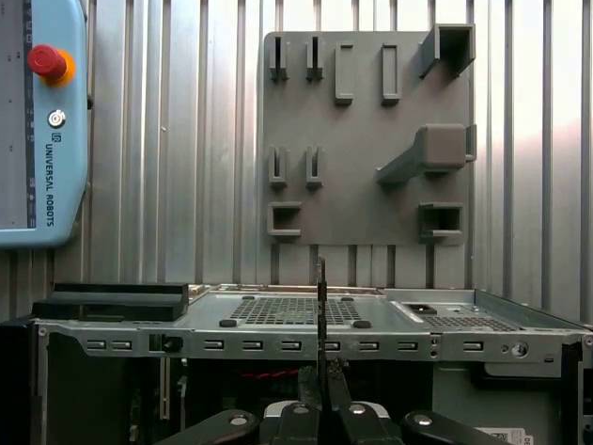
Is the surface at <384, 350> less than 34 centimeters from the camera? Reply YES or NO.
YES.
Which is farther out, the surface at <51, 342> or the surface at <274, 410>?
The surface at <51, 342>.
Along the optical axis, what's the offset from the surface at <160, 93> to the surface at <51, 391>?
Approx. -16.2 centimeters.
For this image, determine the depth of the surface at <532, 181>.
Approx. 37.9 centimeters.
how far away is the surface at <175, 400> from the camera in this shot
Approx. 29.8 centimeters.
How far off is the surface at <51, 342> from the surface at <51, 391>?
Approx. 3.1 centimeters.
